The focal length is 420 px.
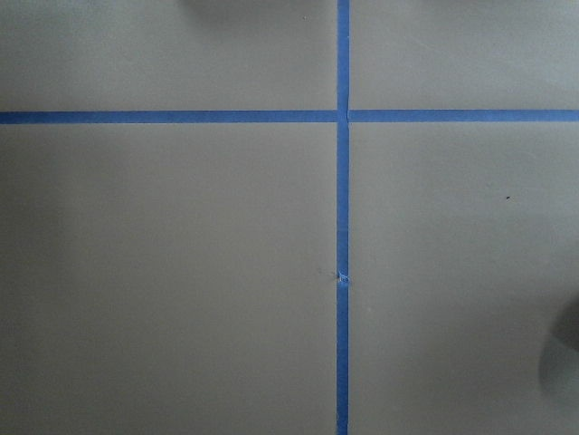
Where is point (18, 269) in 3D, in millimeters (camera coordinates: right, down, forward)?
(-225, 41, 347)

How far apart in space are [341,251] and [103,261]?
0.196 meters

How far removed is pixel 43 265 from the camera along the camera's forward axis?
347 mm

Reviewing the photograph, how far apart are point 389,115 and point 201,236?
182mm

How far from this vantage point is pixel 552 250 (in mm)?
348

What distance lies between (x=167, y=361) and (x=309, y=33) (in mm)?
293

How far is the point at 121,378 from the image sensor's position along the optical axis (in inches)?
13.88

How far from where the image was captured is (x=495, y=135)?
0.342 meters

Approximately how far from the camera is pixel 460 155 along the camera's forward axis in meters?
0.343

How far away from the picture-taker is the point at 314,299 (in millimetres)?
349

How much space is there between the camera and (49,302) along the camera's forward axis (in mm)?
349

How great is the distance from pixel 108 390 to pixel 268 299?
0.510 ft

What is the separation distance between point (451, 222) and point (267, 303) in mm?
166

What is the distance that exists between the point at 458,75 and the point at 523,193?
110mm

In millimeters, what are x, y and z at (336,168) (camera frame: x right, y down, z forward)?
(38, -42, 343)

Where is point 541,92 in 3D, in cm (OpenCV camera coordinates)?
(20.4, -10.3, 34.0)

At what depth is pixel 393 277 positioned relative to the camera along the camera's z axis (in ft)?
1.143

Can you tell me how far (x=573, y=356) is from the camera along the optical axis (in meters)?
0.352
